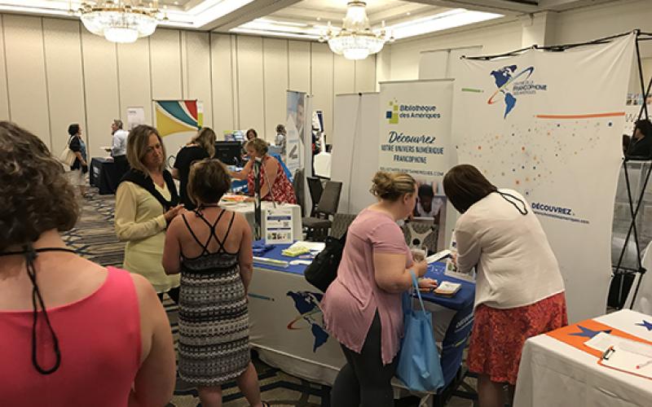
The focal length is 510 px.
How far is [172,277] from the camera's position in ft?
9.76

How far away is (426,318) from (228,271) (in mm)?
933

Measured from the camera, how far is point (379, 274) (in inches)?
84.4

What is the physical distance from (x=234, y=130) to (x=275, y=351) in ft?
34.3

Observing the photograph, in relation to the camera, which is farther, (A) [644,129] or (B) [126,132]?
(B) [126,132]

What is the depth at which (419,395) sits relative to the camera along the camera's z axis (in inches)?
108

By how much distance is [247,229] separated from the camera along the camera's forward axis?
7.91 feet

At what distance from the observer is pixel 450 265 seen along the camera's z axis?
298 cm

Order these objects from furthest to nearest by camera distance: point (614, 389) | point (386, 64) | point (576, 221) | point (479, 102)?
point (386, 64) > point (479, 102) > point (576, 221) > point (614, 389)

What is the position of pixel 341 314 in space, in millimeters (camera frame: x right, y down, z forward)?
(66, 487, 2215)

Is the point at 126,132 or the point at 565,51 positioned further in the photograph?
the point at 126,132

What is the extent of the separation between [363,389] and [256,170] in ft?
8.33

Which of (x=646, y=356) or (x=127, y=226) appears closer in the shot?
(x=646, y=356)

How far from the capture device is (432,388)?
2277 mm

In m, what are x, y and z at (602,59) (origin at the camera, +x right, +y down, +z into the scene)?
(1.78, -0.93, 3.25)

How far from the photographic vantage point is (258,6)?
8.77 metres

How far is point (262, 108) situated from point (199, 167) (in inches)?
445

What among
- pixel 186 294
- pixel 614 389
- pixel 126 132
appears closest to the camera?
pixel 614 389

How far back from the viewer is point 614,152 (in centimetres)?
320

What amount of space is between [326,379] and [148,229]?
1.38 metres

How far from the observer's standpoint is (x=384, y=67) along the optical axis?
47.8ft

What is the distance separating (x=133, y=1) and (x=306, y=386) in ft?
25.5

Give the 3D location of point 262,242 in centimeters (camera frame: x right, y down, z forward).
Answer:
(-46, 29, 367)
